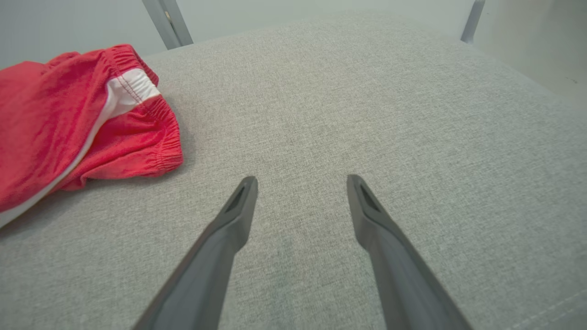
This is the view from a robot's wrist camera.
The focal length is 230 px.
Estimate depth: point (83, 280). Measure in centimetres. 13.4
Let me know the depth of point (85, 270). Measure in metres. 0.137
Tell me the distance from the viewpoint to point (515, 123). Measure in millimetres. 180
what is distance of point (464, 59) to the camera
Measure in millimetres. 247
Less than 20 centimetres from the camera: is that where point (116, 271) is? yes
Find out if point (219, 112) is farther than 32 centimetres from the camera no
